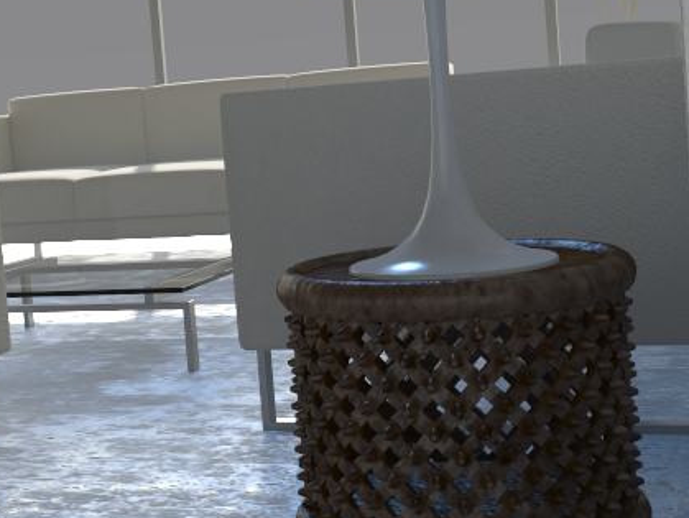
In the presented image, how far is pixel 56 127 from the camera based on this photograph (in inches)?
213

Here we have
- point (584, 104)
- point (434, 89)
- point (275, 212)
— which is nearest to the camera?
point (434, 89)

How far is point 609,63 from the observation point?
7.42ft

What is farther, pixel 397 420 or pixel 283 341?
pixel 283 341

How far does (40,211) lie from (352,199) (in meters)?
2.61

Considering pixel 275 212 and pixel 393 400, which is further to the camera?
pixel 275 212

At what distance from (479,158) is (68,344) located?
1.63m

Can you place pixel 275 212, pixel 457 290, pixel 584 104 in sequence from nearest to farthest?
pixel 457 290, pixel 584 104, pixel 275 212

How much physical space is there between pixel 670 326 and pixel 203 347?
1.44 metres

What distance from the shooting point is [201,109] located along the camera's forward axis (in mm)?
5240

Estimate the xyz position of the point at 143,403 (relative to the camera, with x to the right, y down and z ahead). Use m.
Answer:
(-0.39, 0.28, 2.85)

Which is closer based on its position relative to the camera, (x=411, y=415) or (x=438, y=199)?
(x=411, y=415)

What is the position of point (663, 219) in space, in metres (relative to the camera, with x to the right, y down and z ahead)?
(0.48, -0.06, 2.26)

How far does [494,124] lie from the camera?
7.61 feet

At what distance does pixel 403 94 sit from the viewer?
2354 mm

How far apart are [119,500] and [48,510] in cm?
11

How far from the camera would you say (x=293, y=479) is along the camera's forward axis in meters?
2.23

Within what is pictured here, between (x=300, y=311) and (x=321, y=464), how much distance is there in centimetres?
19

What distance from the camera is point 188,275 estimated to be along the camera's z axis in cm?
330

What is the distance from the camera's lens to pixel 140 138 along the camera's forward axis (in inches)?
210

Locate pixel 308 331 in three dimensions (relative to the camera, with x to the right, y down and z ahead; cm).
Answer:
(-4, 9, 178)

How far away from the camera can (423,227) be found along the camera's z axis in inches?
73.0

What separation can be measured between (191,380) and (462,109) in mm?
1014
